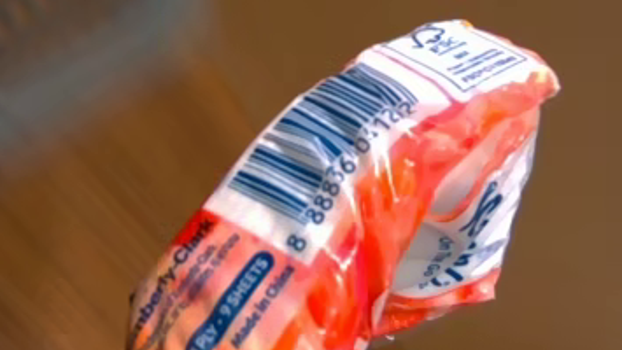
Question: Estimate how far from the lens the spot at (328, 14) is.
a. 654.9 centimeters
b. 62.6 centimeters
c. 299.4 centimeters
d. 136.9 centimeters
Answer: b

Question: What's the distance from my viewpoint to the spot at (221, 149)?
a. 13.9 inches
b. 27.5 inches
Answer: b

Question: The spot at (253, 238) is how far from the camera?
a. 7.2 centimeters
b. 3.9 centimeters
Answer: a

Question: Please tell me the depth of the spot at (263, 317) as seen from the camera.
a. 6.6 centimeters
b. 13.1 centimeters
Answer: a

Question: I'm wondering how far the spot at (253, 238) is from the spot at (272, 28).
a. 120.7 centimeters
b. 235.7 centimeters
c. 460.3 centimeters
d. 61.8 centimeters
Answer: d

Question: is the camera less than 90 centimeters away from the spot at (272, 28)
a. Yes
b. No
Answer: a

